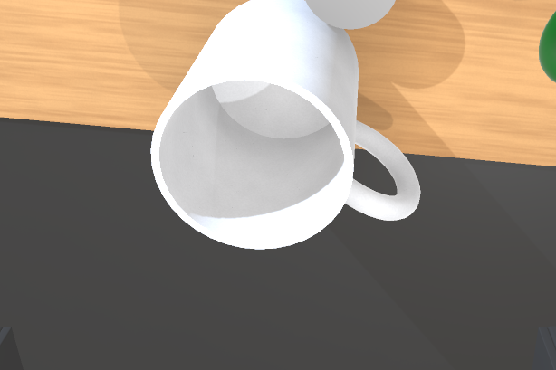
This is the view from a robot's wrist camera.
### Looking at the gripper, is the mug at pixel (270, 135) off to its left or its right?
Left, as far as I can tell.

### Robot, is the surface at (91, 94) under 0.6 metres from your finger tips?
yes

### Would the gripper still be short of the mug at pixel (270, 135) after advancing 0.4 metres in the direction it points?
no

### Estimate depth: the surface at (221, 296).
0.403 metres from the camera.

